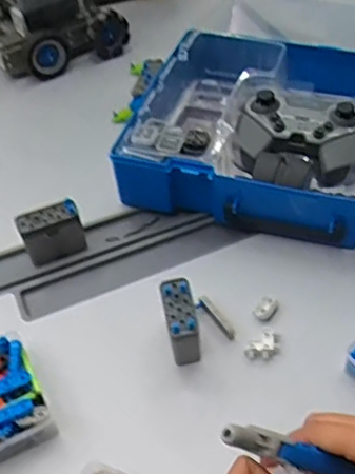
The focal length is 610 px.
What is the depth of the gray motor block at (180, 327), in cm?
51.8
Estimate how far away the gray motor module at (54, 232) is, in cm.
58.7
